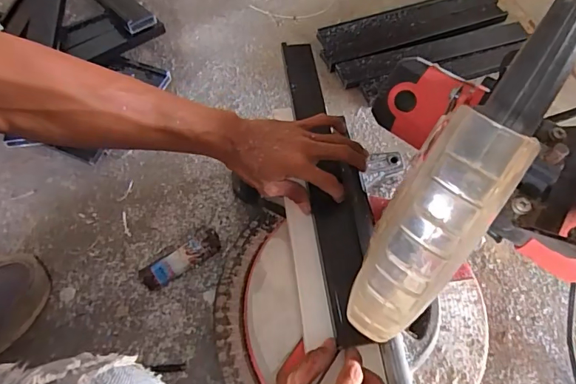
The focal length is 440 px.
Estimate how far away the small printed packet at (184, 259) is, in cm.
58.6
